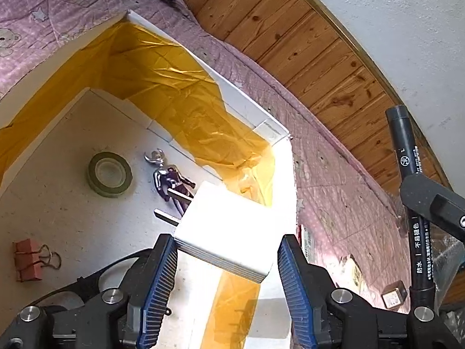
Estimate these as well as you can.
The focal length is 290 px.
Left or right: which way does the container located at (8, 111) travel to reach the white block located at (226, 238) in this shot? right
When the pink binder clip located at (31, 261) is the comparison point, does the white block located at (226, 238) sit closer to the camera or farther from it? closer
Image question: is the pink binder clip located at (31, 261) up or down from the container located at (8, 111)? down
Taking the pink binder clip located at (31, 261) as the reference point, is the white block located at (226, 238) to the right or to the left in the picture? right
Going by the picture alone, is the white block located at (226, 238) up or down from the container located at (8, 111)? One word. down
